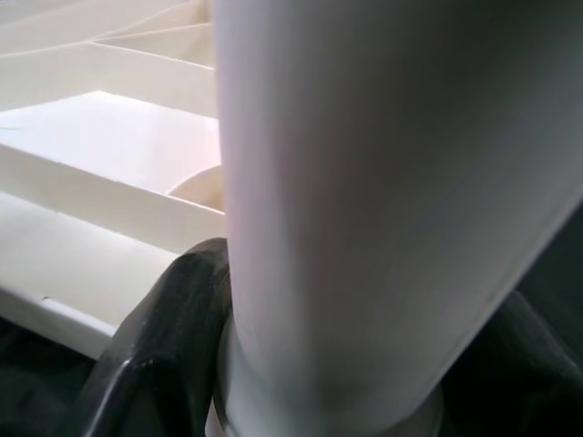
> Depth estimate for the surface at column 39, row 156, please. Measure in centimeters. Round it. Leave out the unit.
15
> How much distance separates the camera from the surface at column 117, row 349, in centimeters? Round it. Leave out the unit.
6
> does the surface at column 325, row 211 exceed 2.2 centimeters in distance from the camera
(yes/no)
Yes.
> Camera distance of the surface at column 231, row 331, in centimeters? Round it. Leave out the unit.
6
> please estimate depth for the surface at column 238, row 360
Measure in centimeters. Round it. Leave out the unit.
6
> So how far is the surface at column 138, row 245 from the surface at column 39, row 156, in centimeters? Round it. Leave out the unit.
6
